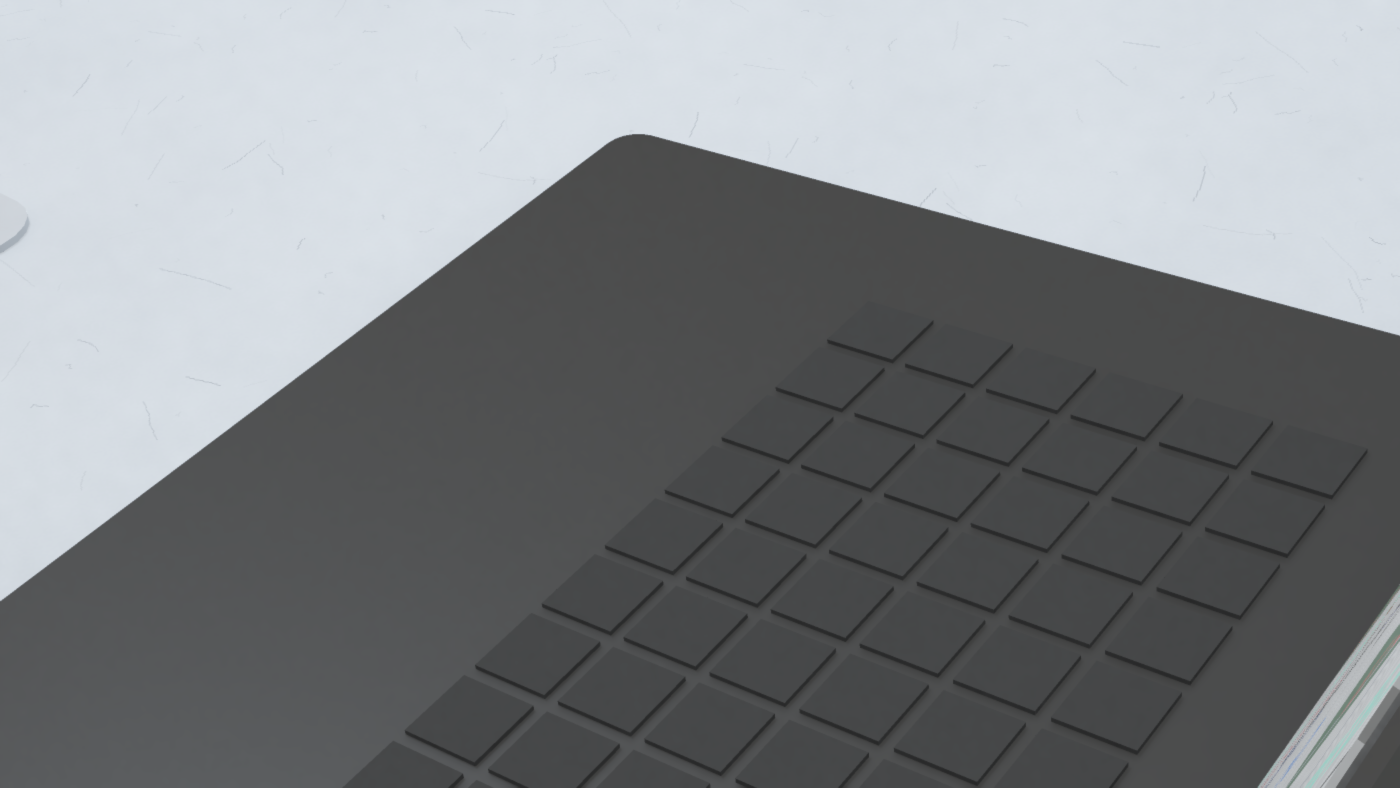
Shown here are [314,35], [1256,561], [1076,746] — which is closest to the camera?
[1076,746]

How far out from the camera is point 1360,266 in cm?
52.1

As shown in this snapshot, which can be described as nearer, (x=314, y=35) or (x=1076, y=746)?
(x=1076, y=746)

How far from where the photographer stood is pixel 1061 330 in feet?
1.616

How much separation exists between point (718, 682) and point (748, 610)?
19mm

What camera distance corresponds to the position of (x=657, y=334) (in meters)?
0.508

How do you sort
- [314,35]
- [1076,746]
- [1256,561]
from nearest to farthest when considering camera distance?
1. [1076,746]
2. [1256,561]
3. [314,35]

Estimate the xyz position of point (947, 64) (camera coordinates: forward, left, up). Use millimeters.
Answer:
(615, -64, 85)

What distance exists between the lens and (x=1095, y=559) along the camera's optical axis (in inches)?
16.98

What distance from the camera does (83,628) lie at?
44.8 cm

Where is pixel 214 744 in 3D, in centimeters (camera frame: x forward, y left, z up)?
(41.8, 8.5, -6.1)

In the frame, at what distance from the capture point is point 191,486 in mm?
481

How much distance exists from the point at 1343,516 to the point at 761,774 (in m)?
0.121

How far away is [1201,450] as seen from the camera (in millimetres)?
454

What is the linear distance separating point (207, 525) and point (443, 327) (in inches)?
2.96

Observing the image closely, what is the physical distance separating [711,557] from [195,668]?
0.316 feet

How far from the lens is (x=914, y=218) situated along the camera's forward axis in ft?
1.752

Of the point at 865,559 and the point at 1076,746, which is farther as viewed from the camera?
the point at 865,559

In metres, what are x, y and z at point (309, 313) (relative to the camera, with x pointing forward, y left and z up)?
(0.552, 0.090, 0.019)

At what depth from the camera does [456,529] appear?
46.1 cm

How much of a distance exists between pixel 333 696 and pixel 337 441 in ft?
0.254

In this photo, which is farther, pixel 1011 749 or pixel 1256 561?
pixel 1256 561

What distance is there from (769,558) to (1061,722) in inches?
2.69
